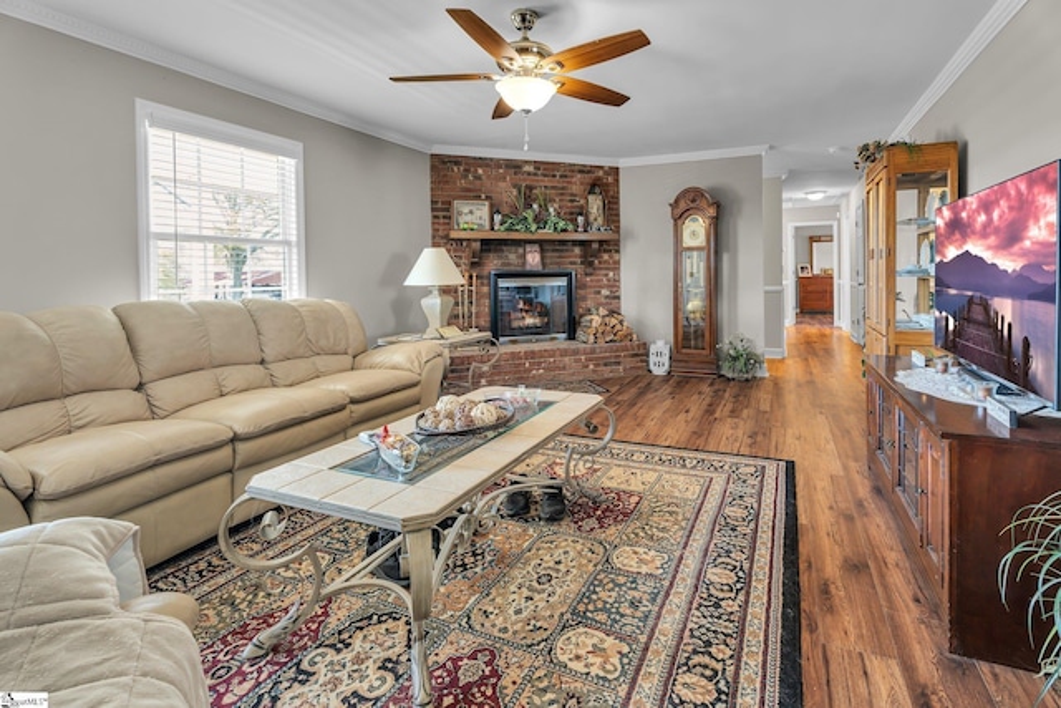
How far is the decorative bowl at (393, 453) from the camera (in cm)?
183.2
